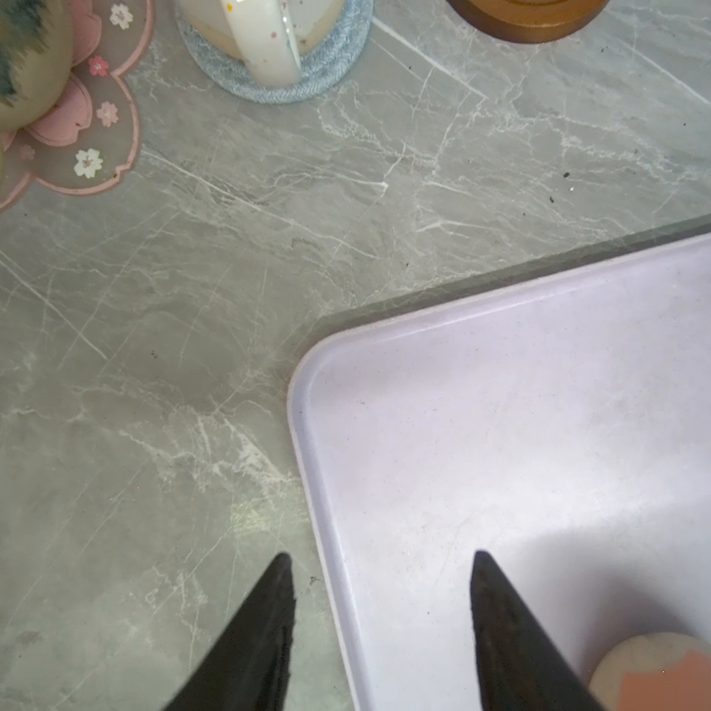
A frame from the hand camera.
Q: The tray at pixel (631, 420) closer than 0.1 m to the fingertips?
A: No
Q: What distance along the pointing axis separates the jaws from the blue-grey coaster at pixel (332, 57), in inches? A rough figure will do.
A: 7 in
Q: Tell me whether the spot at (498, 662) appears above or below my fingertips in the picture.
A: Below
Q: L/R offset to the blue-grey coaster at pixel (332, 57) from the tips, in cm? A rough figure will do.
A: Left: 2 cm
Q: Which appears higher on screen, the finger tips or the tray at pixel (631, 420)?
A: The tray at pixel (631, 420)
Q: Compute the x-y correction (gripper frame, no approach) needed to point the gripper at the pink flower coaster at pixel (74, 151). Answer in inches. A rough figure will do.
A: Left: 6 in, up: 3 in
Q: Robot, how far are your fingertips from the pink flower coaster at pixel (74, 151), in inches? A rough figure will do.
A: 10 in
